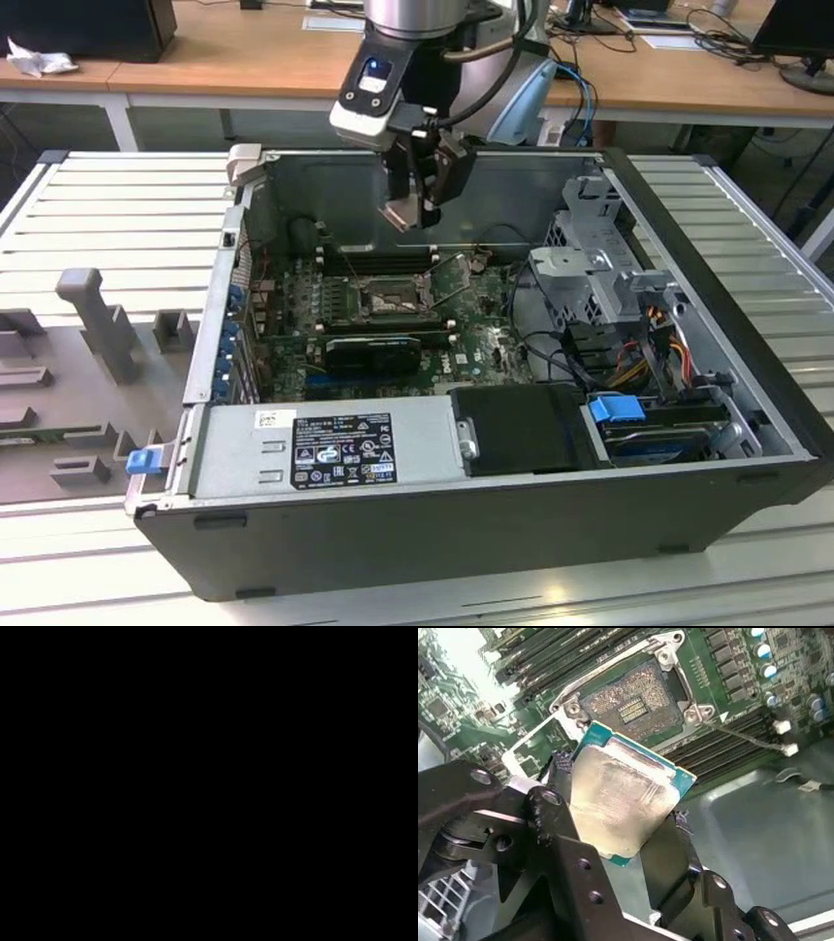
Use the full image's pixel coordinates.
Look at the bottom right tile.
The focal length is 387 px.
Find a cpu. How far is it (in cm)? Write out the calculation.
Pixel: (624, 799)
Edges: (571, 771), (660, 822)
Size in the image = sqrt((660 - 571)^2 + (822 - 771)^2) = 103 px
Actual size: about 4.1 cm
Depth = focal length * actual size / size in the image = 387 * 4.1 / 103 = 15.4 cm
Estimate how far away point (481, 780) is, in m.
0.104
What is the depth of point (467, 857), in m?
0.102
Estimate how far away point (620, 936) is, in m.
0.072
